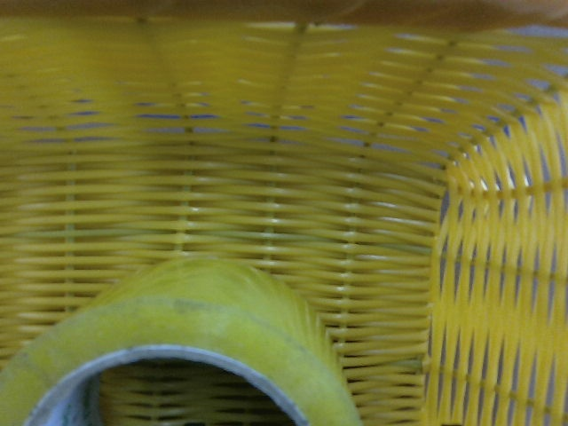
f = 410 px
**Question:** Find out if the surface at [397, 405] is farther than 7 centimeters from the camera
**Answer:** yes

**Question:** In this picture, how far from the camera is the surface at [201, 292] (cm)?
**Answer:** It's roughly 10.9 centimeters from the lens.

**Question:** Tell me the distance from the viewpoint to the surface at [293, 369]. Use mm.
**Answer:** The depth is 102 millimeters.

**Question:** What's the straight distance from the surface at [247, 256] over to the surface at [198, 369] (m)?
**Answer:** I get 0.046 meters.

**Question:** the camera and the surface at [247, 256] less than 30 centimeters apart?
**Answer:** yes

